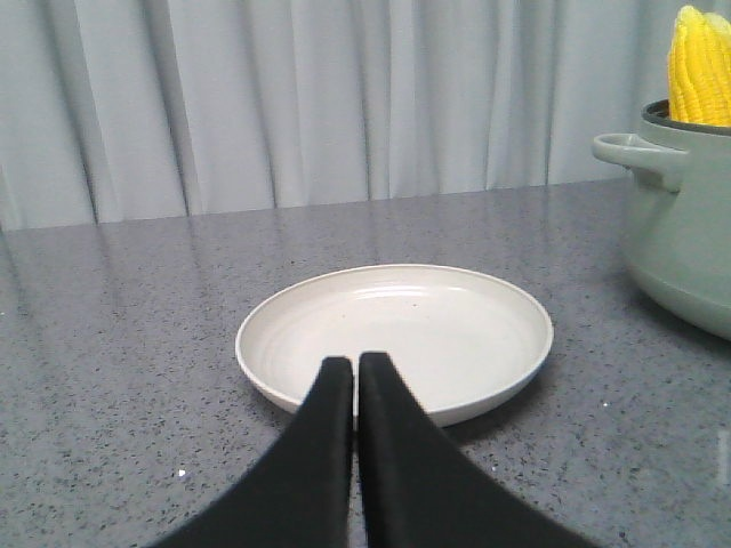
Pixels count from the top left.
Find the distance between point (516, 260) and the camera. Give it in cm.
Point (516, 260) sits about 52.0 cm away.

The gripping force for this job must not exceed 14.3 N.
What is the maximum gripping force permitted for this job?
14.3 N

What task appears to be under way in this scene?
Possibly moving corn between pot and plate

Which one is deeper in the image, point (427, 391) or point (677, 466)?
point (427, 391)

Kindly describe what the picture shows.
An empty, shallow cream dish rests on a speckled grey surface before a pale curtain, with a light green pot holding a yellow corn cob at the right and a dark gripper in the foreground.

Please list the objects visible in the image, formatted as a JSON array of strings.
["cream plate", "green pot", "yellow corn cob", "speckled grey countertop", "pale curtain", "dark gripper"]

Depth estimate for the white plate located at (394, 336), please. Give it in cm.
I'd estimate 39.2 cm.

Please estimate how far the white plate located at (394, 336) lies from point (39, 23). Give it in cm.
That's roughly 61.1 cm.

